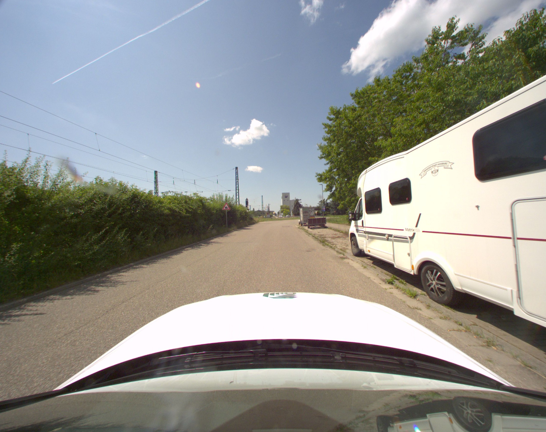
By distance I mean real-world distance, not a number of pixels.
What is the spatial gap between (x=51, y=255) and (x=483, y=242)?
851 cm

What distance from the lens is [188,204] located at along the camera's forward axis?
1260 centimetres

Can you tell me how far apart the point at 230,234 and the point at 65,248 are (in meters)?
12.2

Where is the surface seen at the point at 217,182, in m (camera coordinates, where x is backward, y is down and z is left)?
(-39.04, -6.15, 11.32)

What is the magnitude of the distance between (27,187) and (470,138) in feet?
27.2

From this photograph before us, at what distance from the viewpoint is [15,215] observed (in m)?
4.57

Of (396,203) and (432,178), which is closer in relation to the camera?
(432,178)

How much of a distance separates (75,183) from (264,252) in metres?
6.60

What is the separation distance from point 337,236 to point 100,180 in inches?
473

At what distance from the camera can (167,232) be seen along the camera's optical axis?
411 inches

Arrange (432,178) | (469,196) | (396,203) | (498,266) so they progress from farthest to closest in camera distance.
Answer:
(396,203) > (432,178) > (469,196) > (498,266)

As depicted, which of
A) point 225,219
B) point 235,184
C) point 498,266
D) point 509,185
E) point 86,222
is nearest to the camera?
point 509,185

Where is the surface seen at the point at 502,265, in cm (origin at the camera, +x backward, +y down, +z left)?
(-231, 56, -255)

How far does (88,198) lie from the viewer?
6.01 meters

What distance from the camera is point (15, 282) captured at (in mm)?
3871

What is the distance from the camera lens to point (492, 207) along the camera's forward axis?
7.79 feet

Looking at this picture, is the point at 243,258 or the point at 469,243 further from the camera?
the point at 243,258

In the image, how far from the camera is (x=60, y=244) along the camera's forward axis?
18.2ft

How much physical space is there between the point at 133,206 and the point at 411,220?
9.22 metres

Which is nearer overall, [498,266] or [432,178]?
[498,266]

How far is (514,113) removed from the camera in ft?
6.91

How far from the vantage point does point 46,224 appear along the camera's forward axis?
506 cm

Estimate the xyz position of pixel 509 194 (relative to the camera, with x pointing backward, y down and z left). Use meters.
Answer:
(-2.20, -0.21, -2.49)
